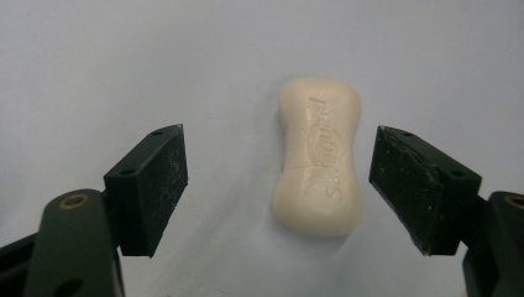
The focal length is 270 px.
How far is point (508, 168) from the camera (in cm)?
18.3
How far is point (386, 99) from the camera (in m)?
0.190
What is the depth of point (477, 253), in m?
0.067
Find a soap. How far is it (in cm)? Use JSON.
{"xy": [319, 154], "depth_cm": 14.5}
